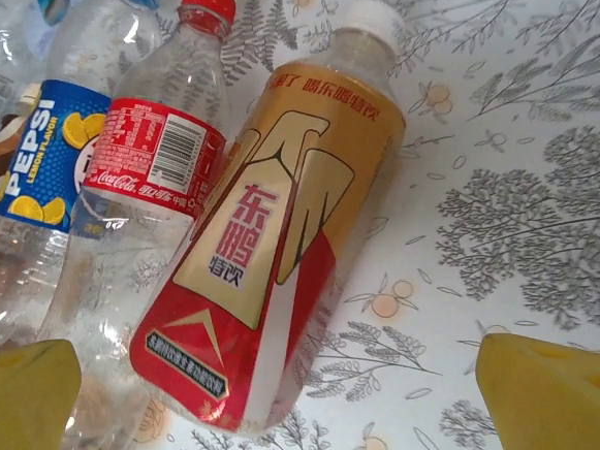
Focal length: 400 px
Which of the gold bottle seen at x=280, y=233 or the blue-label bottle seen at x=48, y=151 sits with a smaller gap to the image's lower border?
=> the gold bottle
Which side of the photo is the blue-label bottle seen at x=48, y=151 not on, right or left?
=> right
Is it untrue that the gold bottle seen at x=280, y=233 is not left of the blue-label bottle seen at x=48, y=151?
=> no
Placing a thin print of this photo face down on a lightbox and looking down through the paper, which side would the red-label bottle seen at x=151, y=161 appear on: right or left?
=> right
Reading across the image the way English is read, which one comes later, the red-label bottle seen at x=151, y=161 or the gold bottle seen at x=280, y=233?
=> the gold bottle
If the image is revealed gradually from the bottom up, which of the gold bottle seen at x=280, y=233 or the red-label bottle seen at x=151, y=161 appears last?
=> the red-label bottle
